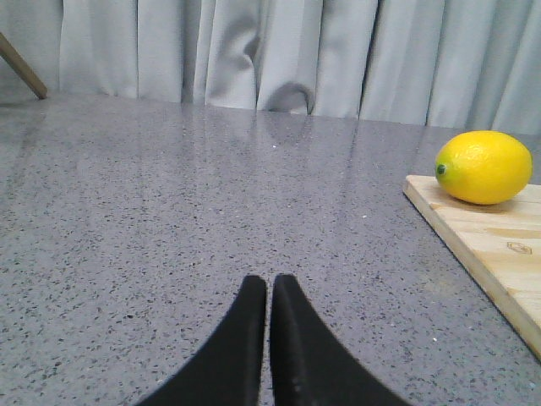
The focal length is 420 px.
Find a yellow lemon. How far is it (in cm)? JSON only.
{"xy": [483, 167], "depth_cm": 34.7}
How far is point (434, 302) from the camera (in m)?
0.27
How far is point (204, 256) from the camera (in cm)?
28.8
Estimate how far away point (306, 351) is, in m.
0.08
